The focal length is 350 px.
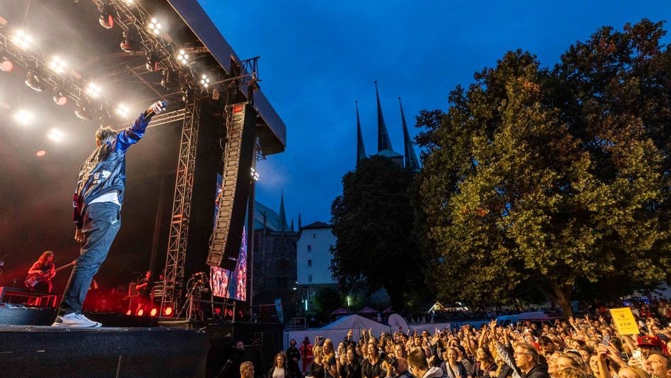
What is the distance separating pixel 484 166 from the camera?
50.6 ft

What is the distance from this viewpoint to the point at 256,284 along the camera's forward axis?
155 ft

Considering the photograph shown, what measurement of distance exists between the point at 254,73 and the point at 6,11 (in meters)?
7.56

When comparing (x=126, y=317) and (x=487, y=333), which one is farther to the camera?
(x=487, y=333)

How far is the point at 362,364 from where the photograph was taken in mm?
7453

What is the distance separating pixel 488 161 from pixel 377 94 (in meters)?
48.7

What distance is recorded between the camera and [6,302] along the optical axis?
28.1 feet

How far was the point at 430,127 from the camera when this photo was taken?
2102 cm

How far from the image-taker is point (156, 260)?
14.1m

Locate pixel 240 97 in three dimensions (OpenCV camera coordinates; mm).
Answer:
(-3883, -3663, 14080)

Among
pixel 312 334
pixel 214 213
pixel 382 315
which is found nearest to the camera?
pixel 214 213

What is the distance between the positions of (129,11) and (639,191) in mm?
18372

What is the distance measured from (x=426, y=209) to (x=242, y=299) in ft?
31.1

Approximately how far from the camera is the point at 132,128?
386cm

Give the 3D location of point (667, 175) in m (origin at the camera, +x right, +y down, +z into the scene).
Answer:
(13.42, -0.54, 15.41)

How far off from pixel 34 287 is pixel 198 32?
29.1 ft

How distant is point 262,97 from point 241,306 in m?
9.12

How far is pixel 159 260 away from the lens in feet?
46.2

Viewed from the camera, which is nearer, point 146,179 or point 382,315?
point 146,179

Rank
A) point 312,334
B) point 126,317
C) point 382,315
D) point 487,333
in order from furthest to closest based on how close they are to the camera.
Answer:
point 382,315 > point 312,334 > point 487,333 > point 126,317

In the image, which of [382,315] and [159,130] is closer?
[159,130]

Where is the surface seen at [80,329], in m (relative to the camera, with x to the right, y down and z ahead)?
(-1.47, 0.81, 1.94)

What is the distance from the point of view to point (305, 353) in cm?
1459
